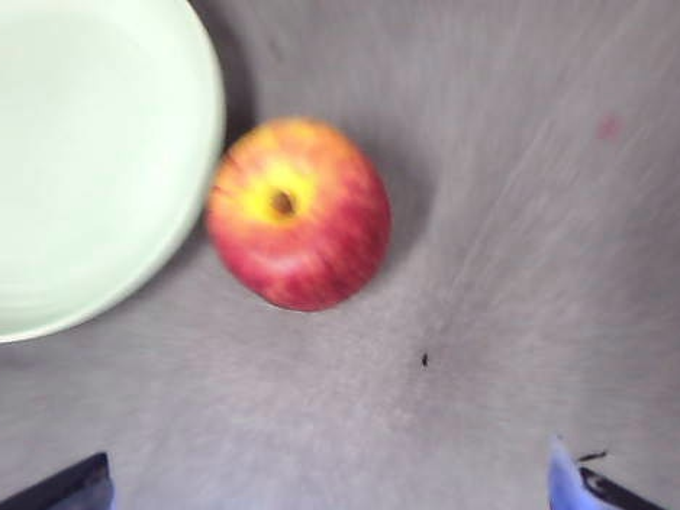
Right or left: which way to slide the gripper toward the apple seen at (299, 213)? I'm going with left.
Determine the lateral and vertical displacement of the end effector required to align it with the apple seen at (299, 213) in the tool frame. To line the gripper up with the apple seen at (299, 213) in its own frame, it should move 13 millimetres to the left and 31 millimetres up.
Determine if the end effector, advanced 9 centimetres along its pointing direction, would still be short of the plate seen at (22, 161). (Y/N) Y
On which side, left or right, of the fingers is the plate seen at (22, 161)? Left for the plate seen at (22, 161).
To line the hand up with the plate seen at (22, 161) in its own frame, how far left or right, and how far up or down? Go 149 millimetres to the left and 41 millimetres up.
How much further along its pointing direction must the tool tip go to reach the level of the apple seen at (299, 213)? About 124 millimetres, forward only.
